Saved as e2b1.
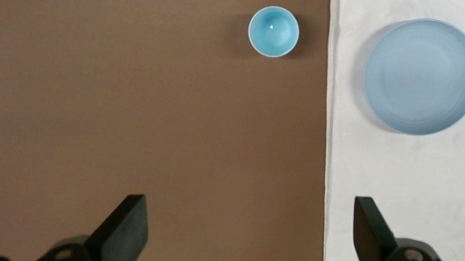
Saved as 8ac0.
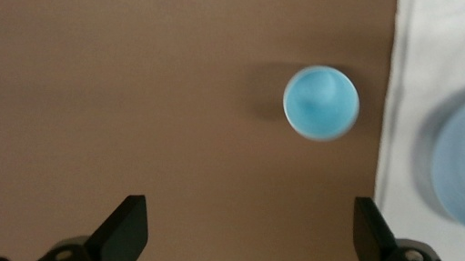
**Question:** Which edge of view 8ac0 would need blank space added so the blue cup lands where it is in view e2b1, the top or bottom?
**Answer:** bottom

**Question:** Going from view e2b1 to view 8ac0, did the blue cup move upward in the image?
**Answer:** no

